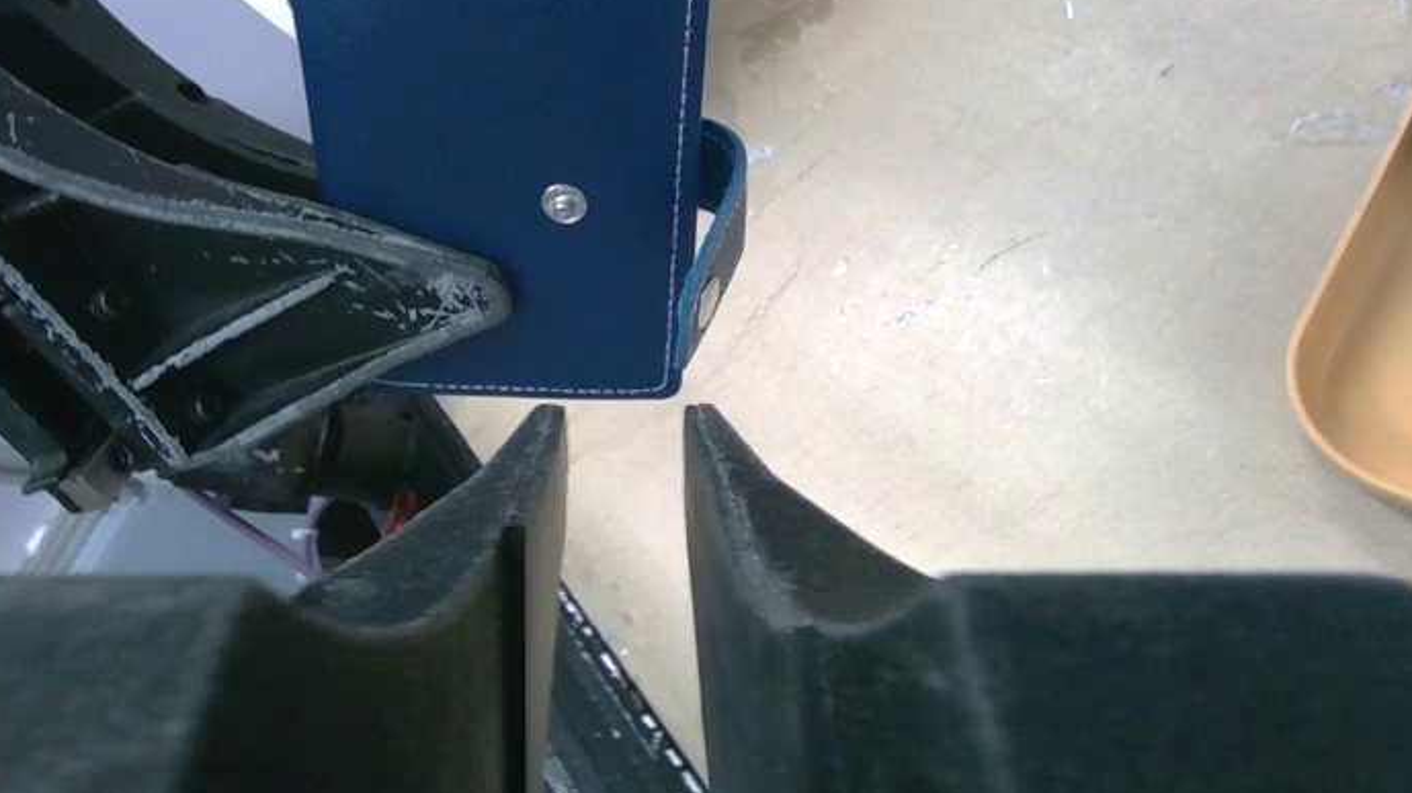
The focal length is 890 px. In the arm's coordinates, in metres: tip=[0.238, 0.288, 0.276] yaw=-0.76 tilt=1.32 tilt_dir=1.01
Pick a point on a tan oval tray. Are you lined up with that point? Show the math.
Tan oval tray: pixel (1386, 355)
Spot straight below the gripper: (1046, 551)
Error right in the image ≈ 0.118 m
Error up in the image ≈ 0.053 m
Image right, in the arm's axes = (cos(yaw), sin(yaw)) = (cos(-0.76), sin(-0.76)) = (0.725, -0.689)
Image up, in the arm's axes = (-sin(yaw), cos(yaw)) = (0.689, 0.725)
Move = error right · image right + error up · image up = 0.118 · (0.725, -0.689) + 0.053 · (0.689, 0.725) = (0.122, -0.043) m
Goal = tip + move = (0.238, 0.288) + (0.122, -0.043) = (0.360, 0.245) m
Distance to move = √(0.122² + (-0.043)²) = 0.129 m
Lined up (within 0.02 m)? 0.129 ≥ 0.02, so no
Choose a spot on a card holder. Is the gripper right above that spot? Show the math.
Card holder: pixel (499, 15)
Spot straight below the gripper: (1046, 551)
Error right in the image ≈ -0.005 m
Error up in the image ≈ 0.067 m
Image right, in the arm's axes = (cos(yaw), sin(yaw)) = (cos(-0.76), sin(-0.76)) = (0.725, -0.689)
Image up, in the arm's axes = (-sin(yaw), cos(yaw)) = (0.689, 0.725)
Move = error right · image right + error up · image up = -0.005 · (0.725, -0.689) + 0.067 · (0.689, 0.725) = (0.043, 0.052) m
Goal = tip + move = (0.238, 0.288) + (0.043, 0.052) = (0.281, 0.340) m
Distance to move = √(0.043² + 0.052²) = 0.067 m
Lined up (within 0.02 m)? 0.067 ≥ 0.02, so no
